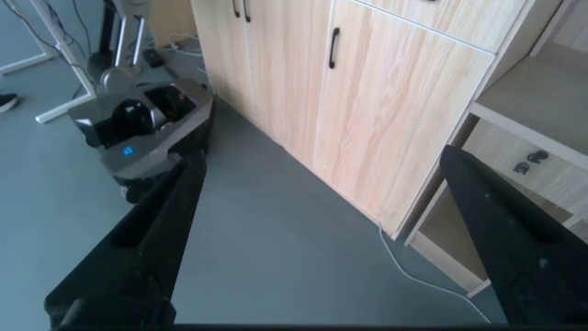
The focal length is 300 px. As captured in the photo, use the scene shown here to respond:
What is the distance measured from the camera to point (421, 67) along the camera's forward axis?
2.197ft

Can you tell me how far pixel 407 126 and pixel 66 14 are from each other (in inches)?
68.42

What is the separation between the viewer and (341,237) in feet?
3.537

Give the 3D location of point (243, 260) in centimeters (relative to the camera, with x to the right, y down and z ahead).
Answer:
(-16.7, 29.1, 101.8)

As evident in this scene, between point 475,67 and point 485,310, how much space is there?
30.34 inches

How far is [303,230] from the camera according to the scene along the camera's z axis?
3.579 ft

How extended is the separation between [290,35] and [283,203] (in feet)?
1.926

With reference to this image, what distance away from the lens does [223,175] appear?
1225 mm

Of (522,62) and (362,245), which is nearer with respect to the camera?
(522,62)

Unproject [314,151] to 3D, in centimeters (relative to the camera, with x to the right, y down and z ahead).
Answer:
(7.8, -8.4, 111.8)

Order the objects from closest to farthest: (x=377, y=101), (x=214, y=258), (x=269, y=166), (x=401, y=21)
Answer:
(x=401, y=21)
(x=377, y=101)
(x=214, y=258)
(x=269, y=166)

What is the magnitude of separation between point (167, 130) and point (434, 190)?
3.043 feet

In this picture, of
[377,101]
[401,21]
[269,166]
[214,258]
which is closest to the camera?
[401,21]

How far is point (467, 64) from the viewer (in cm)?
60.2

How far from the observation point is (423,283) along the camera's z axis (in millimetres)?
995

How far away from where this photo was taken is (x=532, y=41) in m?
0.696

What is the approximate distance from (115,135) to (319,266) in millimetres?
921

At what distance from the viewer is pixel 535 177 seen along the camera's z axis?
0.628 metres

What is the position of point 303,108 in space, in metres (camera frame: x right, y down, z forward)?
(0.035, -0.223, 1.033)

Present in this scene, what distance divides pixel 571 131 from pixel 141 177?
3.779 feet

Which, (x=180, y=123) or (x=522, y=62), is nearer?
(x=522, y=62)

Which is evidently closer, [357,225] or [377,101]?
[377,101]

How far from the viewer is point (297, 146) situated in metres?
1.186
